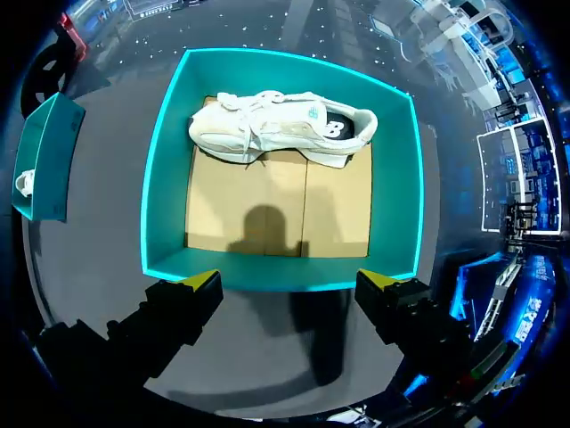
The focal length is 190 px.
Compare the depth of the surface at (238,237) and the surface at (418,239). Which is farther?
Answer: the surface at (238,237)
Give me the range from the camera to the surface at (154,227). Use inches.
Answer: ~7 inches
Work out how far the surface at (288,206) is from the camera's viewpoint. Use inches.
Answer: ~13 inches
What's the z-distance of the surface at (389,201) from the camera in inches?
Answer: ~12 inches
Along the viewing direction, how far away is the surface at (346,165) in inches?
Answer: ~14 inches
